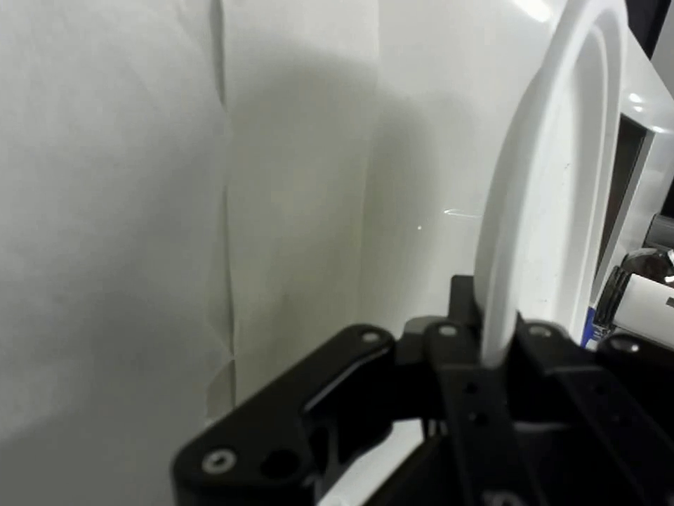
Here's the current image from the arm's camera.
What's the camera's distance to the point at (219, 70)? (in cm) Reply in plain English. Answer: Estimated at 15.9 cm.
Along the viewing direction, how far away is the point at (144, 256)? (in cm) Reply in plain English. Answer: I'd say 15.4 cm.
What's the distance from my viewpoint to the counter at (446, 169)? (in cm) Reply in plain English. Answer: It's about 30.7 cm away.
